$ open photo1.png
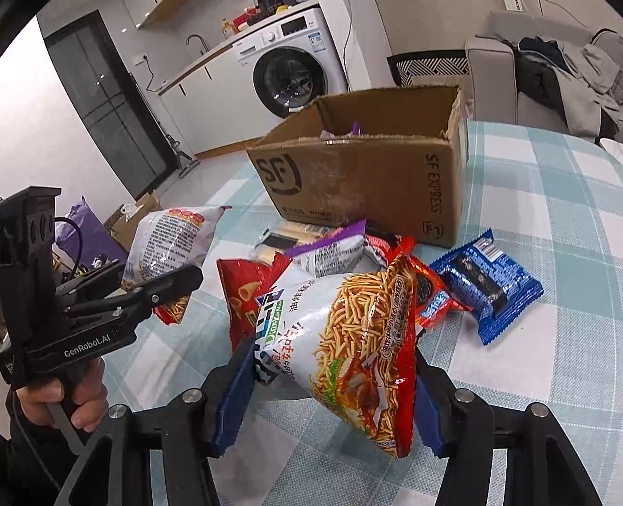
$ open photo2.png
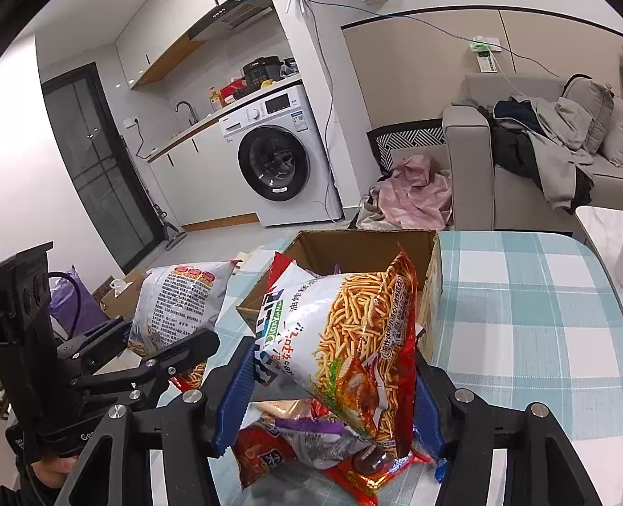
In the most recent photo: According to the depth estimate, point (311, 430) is 7.1 inches from the camera.
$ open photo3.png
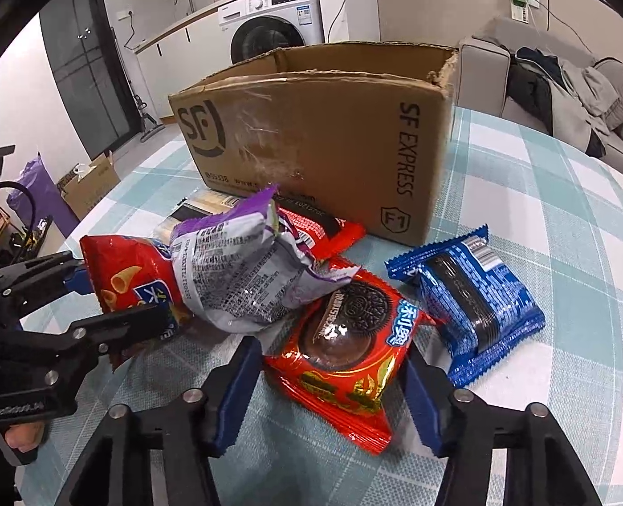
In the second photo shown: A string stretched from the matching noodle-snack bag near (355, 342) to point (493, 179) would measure 46.7 inches.
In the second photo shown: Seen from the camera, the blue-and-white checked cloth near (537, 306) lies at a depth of 10.1 inches.
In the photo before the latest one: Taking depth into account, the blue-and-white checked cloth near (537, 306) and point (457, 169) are 36.5 inches apart.
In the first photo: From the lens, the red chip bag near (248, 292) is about 7.4 inches away.
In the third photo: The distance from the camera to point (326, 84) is 4.3 inches.
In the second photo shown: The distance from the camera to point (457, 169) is 39.8 inches.
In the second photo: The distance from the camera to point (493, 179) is 36.9 inches.
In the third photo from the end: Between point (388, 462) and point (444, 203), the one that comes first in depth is point (388, 462).
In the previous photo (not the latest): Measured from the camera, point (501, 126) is 36.5 inches away.
